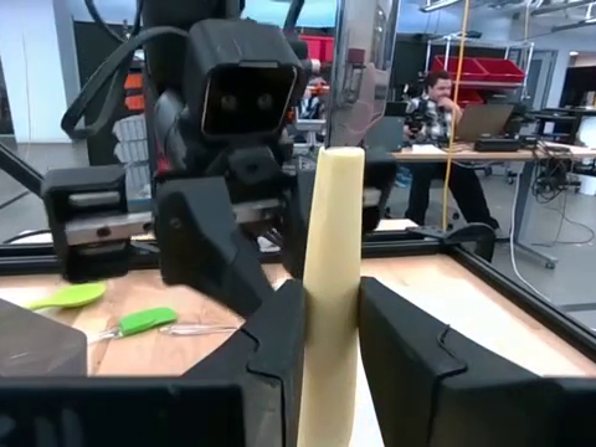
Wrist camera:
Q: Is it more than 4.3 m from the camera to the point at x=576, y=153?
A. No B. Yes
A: A.
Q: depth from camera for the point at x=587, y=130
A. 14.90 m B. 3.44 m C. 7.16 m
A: B.
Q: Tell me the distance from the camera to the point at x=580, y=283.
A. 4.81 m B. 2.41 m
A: B.
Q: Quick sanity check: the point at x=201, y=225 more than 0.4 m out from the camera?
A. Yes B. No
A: B.
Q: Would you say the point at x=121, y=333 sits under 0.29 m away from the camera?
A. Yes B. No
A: B.
